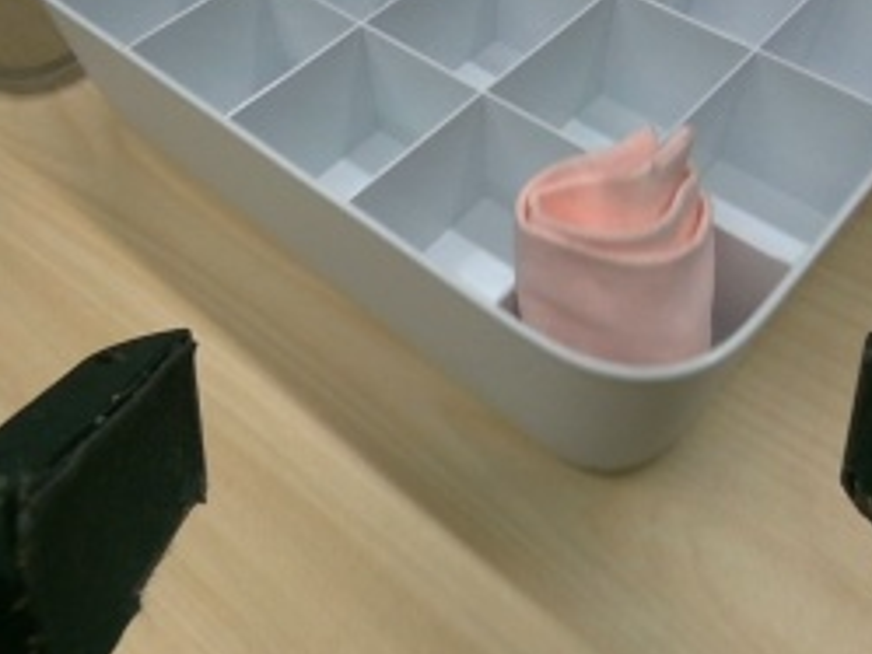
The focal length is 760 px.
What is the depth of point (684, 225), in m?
0.200
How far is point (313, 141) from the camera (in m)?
0.306
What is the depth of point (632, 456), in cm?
22.9
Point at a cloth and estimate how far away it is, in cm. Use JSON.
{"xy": [618, 260], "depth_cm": 19.5}
